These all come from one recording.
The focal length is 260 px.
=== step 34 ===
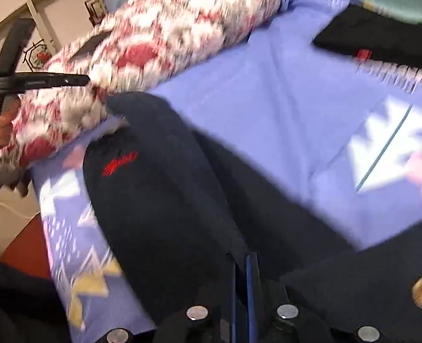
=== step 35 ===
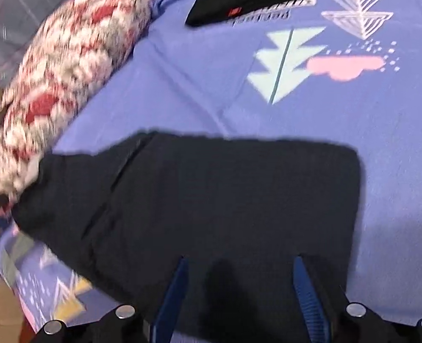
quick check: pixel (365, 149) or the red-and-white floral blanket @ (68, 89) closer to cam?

That's pixel (365, 149).

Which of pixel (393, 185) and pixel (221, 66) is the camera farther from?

The more distant is pixel (221, 66).

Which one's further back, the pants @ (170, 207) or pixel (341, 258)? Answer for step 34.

The pants @ (170, 207).

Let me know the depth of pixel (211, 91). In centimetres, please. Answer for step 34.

Close to 44.3 cm.

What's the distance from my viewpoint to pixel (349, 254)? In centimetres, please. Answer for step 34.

Pixel (349, 254) sits about 16.8 cm away.

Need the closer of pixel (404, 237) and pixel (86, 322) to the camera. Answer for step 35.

Pixel (404, 237) is nearer.

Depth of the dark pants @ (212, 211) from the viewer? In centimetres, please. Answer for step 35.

The camera is 17.5 cm from the dark pants @ (212, 211).

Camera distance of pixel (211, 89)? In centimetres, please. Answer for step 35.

It's about 32.0 cm away.

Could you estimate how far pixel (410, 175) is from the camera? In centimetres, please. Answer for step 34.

That's 21.0 cm.

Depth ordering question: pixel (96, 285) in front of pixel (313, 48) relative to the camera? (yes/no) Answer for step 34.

yes

